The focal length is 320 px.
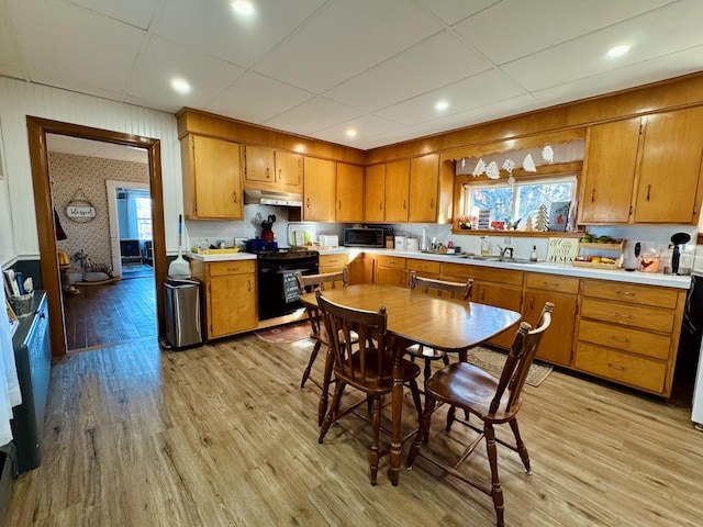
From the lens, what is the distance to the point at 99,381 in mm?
2680

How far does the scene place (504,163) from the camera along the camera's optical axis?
379 cm

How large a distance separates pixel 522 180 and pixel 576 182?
1.77 ft

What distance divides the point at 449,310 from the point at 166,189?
3278mm

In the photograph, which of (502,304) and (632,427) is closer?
(632,427)

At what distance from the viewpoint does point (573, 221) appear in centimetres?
335

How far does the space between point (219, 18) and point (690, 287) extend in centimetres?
363

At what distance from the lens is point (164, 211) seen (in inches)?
140

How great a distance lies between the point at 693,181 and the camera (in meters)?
2.48

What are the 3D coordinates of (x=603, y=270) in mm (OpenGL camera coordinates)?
(2220, -63, -2830)

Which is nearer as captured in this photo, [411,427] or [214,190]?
[411,427]

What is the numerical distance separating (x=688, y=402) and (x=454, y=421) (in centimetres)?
193

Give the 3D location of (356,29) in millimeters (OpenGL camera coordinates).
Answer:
(29, 1395, -1912)

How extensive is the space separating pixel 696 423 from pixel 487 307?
1658 mm

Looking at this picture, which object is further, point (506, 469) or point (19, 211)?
point (19, 211)

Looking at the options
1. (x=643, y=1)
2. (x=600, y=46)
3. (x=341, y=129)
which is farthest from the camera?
(x=341, y=129)

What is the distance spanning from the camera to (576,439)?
205 cm

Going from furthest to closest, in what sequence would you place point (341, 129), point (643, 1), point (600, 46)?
1. point (341, 129)
2. point (600, 46)
3. point (643, 1)

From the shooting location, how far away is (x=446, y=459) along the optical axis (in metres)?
1.86

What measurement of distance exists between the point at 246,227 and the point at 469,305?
10.1 ft

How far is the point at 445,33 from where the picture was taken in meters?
1.95

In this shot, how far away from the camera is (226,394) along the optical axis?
2.50m

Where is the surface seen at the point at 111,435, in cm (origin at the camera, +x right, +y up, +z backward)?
(-151, -108, -202)
